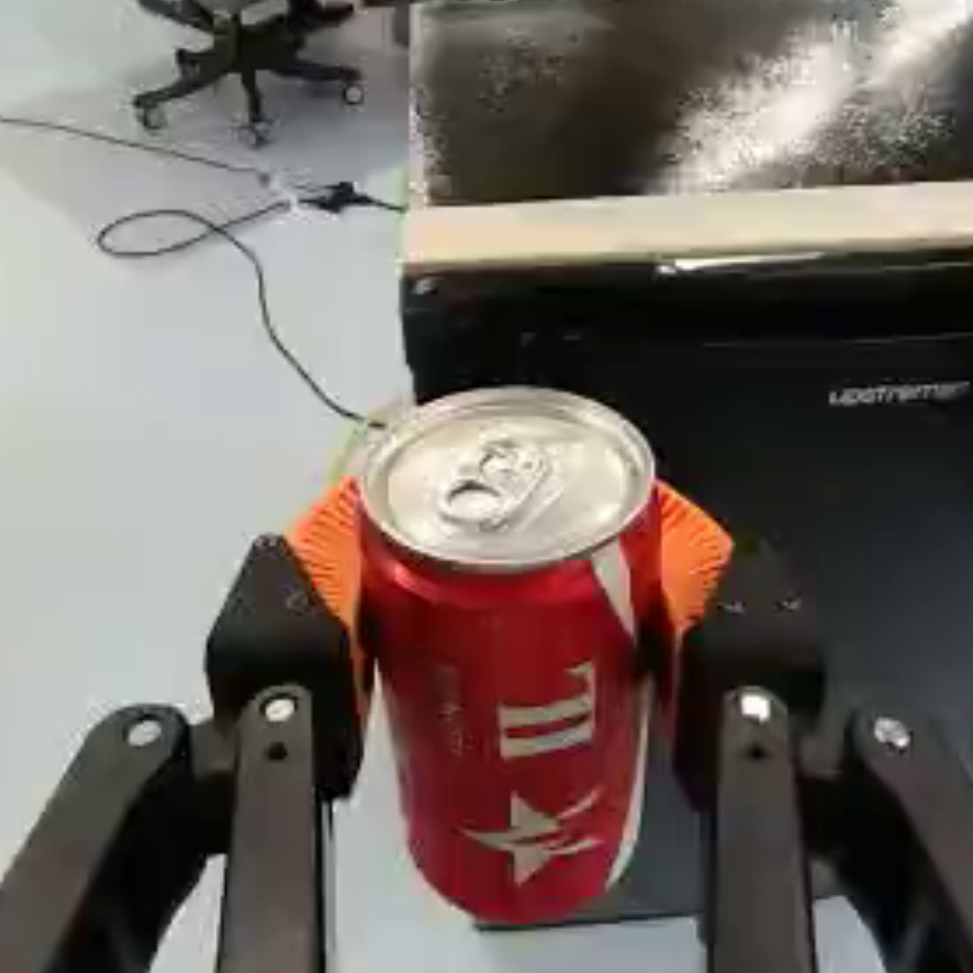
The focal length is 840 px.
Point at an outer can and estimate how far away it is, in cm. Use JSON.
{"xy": [505, 495], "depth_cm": 15.5}
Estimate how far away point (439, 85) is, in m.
0.57
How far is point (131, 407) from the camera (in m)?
1.45
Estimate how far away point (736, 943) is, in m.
0.10
